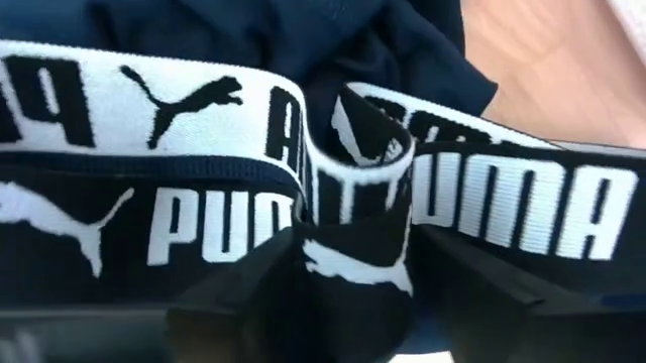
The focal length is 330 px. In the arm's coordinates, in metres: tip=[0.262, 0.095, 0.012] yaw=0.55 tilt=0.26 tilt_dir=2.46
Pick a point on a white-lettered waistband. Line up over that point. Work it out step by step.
White-lettered waistband: at (357, 192)
Where the gripper would land: (355, 239)
Error right in the image ≈ 0.000 m
Error up in the image ≈ 0.020 m
Image right, in the arm's axes = (cos(yaw), sin(yaw)) = (cos(0.55), sin(0.55)) = (0.853, 0.523)
Image up, in the arm's axes = (-sin(yaw), cos(yaw)) = (-0.523, 0.853)
Move = error right × image right + error up × image up = 0.000 × (0.853, 0.523) + 0.020 × (-0.523, 0.853) = (-0.010, 0.017) m
Goal = tip + move = (0.262, 0.095) + (-0.010, 0.017) = (0.252, 0.112) m
Length of the move = √((-0.010)² + 0.017²) = 0.01972 m
Lined up before the move (within 0.02 m)? 0.01972 < 0.02, so yes
